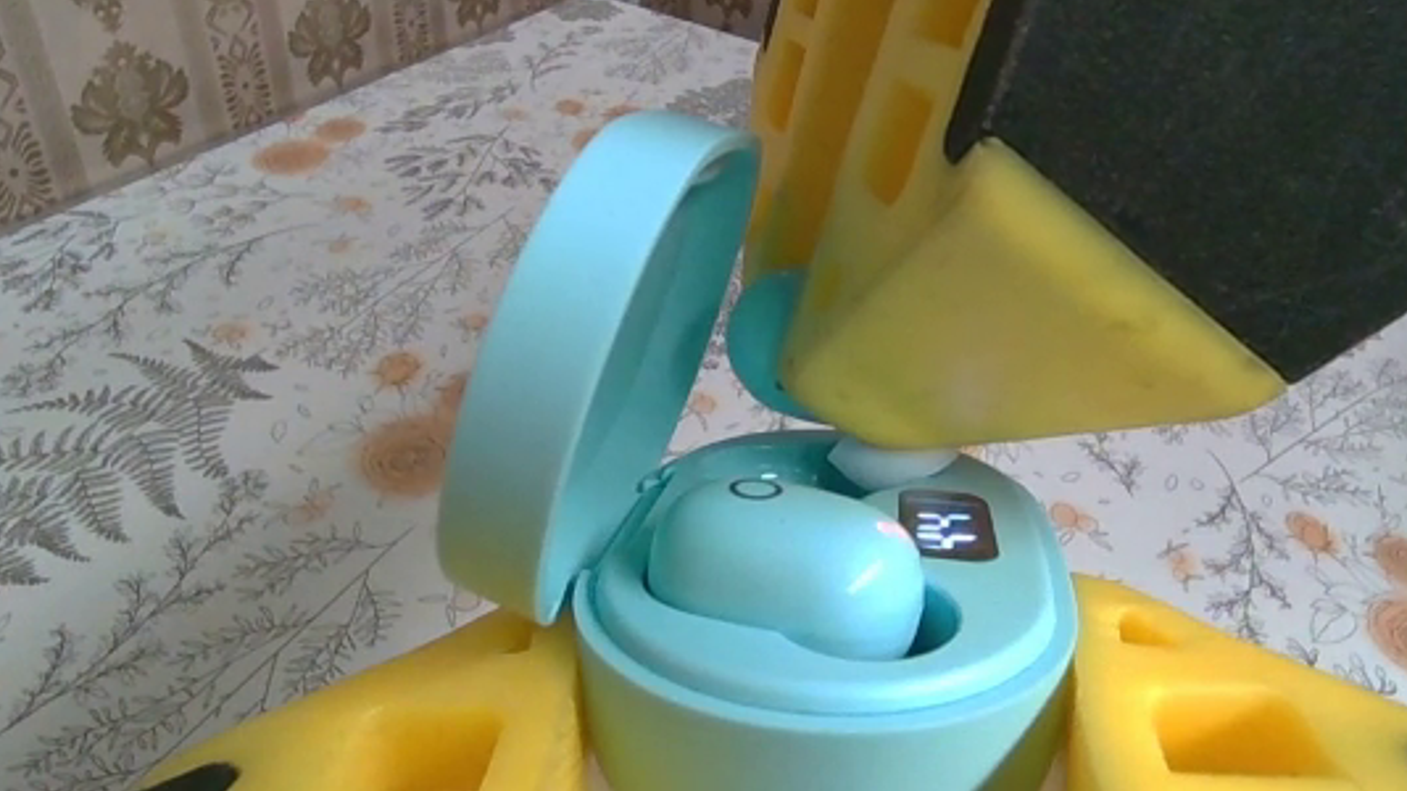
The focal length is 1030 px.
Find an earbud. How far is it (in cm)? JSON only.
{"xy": [797, 560], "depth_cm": 7.2}
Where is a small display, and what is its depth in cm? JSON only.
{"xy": [947, 526], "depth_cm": 9.0}
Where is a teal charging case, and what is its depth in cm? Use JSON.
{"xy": [802, 771], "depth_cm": 6.4}
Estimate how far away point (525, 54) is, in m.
0.749
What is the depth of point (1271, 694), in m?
0.074
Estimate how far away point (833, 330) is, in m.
0.087
